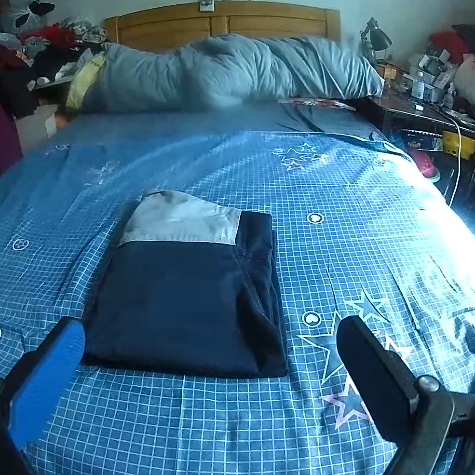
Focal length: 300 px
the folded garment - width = 0.263 m
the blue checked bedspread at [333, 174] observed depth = 0.677 m
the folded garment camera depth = 0.385 m
